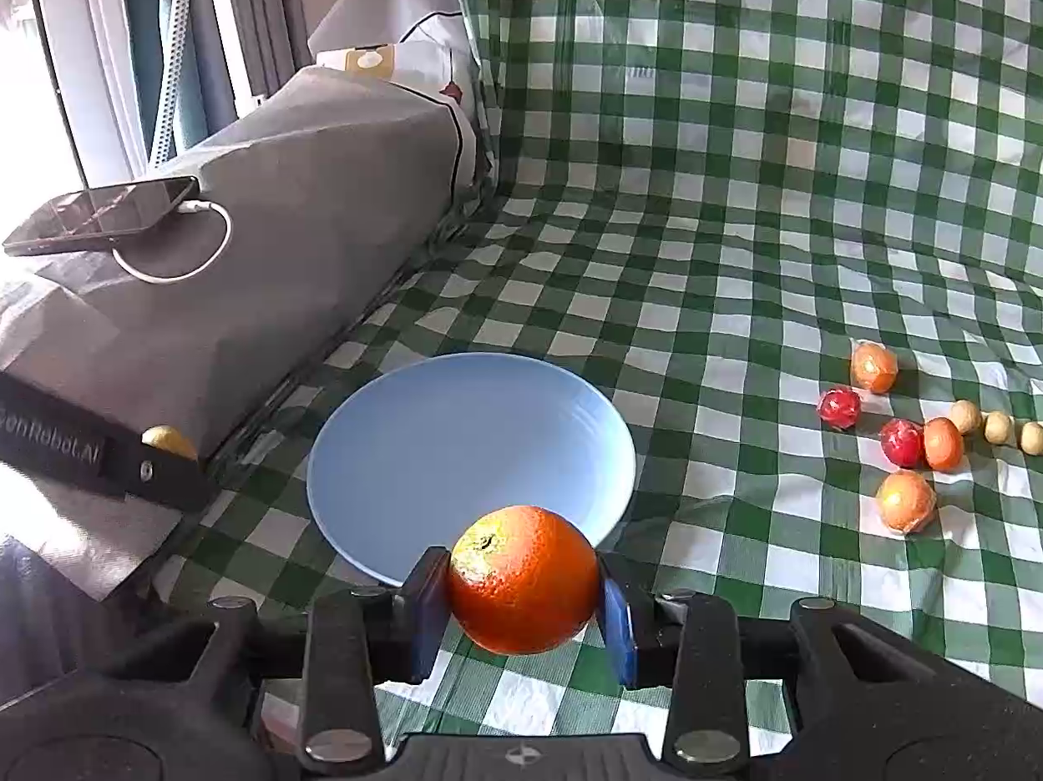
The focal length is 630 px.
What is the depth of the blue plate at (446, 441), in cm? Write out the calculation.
Actual size ≈ 19.6 cm
Edge pixels: (308, 493), (627, 429)
Size in the image = sqrt((627 - 308)^2 + (493 - 429)^2) = 325 px
Depth = focal length * actual size / size in the image = 630 * 19.6 / 325 = 38.0 cm
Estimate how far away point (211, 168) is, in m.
0.393
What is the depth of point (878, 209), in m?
0.576
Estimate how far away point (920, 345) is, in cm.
46.6
